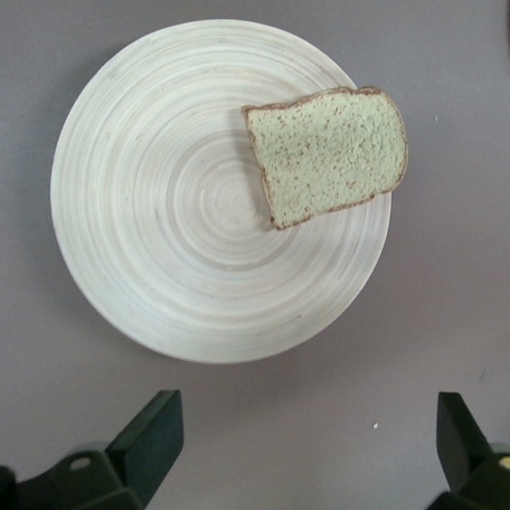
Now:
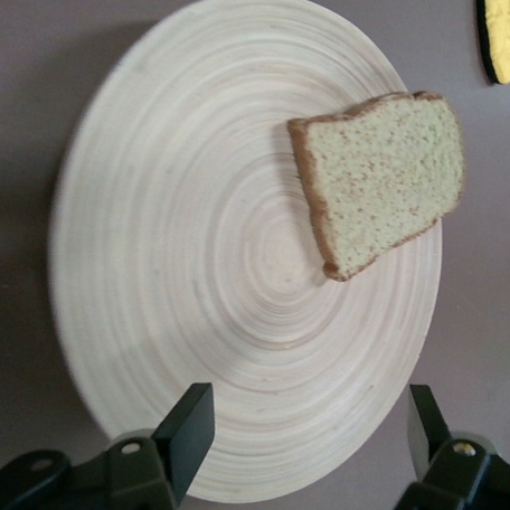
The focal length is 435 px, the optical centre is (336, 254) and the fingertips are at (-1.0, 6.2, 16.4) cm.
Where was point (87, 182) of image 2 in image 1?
[75, 140]
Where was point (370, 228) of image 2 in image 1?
[305, 193]
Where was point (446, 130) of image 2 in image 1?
[386, 120]
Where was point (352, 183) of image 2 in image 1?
[289, 157]
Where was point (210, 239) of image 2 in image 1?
[172, 184]
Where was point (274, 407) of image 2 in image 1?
[210, 306]
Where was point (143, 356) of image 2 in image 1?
[109, 247]
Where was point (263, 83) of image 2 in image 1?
[218, 80]
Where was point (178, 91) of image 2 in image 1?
[144, 87]
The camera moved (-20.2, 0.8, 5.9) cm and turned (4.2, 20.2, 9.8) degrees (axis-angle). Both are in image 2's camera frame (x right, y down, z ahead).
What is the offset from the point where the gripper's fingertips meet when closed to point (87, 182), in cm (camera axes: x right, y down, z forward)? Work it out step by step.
In image 1: (75, 140)
Lens distortion: small
Without the rotation = (75, 140) rotated by (-4.2, -20.2, -9.8) degrees = (-218, 216)
Parallax in x = -218 − 87 = -305 px
Pixels from centre = -218 − 336 = -554 px
Depth = (focal length × move right − pixels from centre × move ahead) ÷ parallax = (435 × (-20.2) − (-554) × 5.9) ÷ (-305) = (-8787 − (-3268.6)) ÷ (-305) = -5518.4 ÷ (-305) = 18.1 cm
Right of the camera = (x − centre x) × depth ÷ focal length = (87 − 336) × 18.1 ÷ 435 = -10.4 cm
Down from the camera = (y − centre y) × depth ÷ focal length = (182 − 254) × 18.1 ÷ 435 = -3.0 cm
Offset = (right, down, depth) − fingertips = (-10.4, -3.0, 18.1) − (-1.0, 6.2, 16.4) = (-9.4, -9.2, 1.7) cm
If I closed now, would that point be between the fingertips? no
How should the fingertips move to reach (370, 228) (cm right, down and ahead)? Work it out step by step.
In image 1: (305, 193)
Lens distortion: small
Without the rotation = (305, 193) rotated by (-4.2, -20.2, -9.8) degrees = (133, 242)
Parallax in x = 133 − 370 = -237 px
Pixels from centre = 133 − 336 = -203 px
Depth = (focal length × move right − pixels from centre × move ahead) ÷ parallax = (435 × (-20.2) − (-203) × 5.9) ÷ (-237) = (-8787 − (-1197.7)) ÷ (-237) = -7589.3 ÷ (-237) = 32.0 cm
Right of the camera = (x − centre x) × depth ÷ focal length = (370 − 336) × 32.0 ÷ 435 = 2.5 cm
Down from the camera = (y − centre y) × depth ÷ focal length = (228 − 254) × 32.0 ÷ 435 = -1.9 cm
Offset = (right, down, depth) − fingertips = (2.5, -1.9, 32.0) − (-1.0, 6.2, 16.4) = (3.5, -8.1, 15.6) cm
If I closed now, would that point be between the fingertips? no
